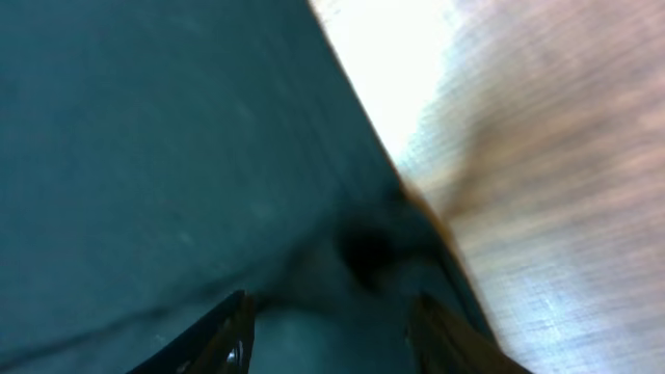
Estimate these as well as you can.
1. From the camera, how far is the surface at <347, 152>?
Approx. 12.6 centimetres
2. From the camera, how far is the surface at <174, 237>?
Approx. 15.9 centimetres
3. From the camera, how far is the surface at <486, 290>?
Approx. 11.9 centimetres
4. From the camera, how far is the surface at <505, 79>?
Approx. 10.6 centimetres
